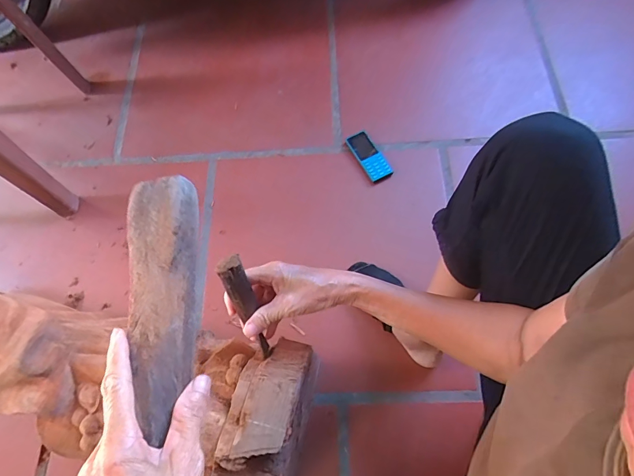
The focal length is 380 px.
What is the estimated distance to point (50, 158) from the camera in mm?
919

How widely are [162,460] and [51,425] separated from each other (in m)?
0.333

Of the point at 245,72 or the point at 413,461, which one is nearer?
the point at 413,461

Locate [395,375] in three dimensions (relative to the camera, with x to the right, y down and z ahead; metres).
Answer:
(0.139, 0.242, 0.675)

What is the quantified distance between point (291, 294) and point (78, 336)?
318 mm

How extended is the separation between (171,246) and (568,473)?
310mm

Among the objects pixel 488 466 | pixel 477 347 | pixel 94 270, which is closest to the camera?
pixel 488 466

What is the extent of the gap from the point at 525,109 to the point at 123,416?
1.004 m

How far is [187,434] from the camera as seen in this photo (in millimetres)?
255

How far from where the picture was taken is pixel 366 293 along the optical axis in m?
0.424

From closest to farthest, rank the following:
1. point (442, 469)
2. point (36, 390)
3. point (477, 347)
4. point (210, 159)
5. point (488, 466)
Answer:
1. point (488, 466)
2. point (477, 347)
3. point (36, 390)
4. point (442, 469)
5. point (210, 159)

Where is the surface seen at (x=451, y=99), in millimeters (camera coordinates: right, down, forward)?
(324, -333, 920)

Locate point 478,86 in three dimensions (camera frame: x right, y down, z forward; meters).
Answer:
(0.383, -0.359, 0.909)

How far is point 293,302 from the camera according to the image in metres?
0.411

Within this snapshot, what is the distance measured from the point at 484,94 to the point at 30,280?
3.559 ft

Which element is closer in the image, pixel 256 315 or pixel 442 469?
pixel 256 315

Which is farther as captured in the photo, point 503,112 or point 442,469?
point 503,112

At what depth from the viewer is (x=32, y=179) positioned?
736 mm

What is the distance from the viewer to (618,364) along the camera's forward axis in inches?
9.18

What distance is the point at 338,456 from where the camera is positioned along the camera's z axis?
0.649 m

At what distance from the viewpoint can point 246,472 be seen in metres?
0.410

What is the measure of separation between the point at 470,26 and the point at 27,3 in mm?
1135

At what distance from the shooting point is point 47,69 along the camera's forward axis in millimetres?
1005
